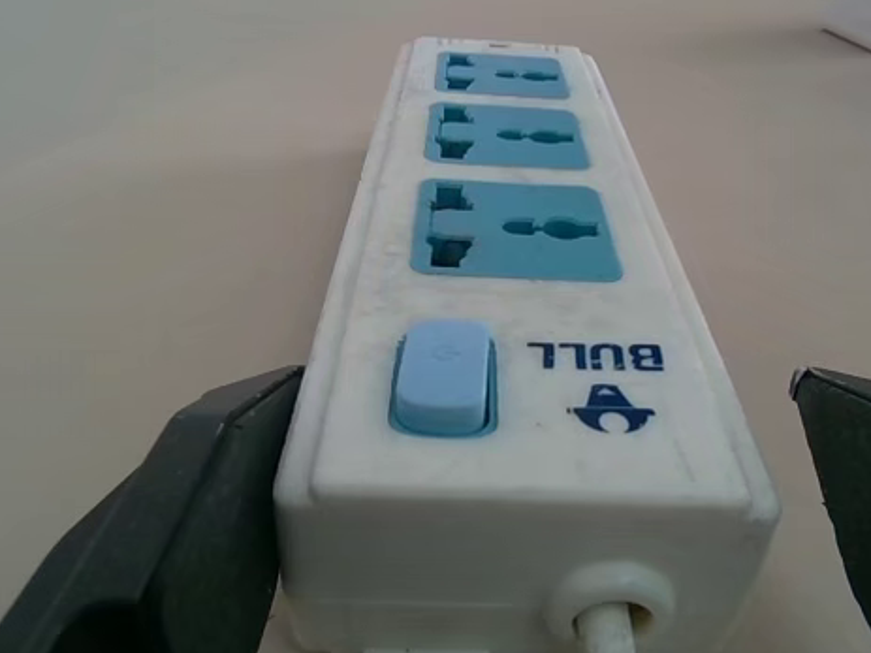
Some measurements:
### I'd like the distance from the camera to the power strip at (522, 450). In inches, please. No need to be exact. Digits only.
3

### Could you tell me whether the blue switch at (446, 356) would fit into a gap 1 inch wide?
yes

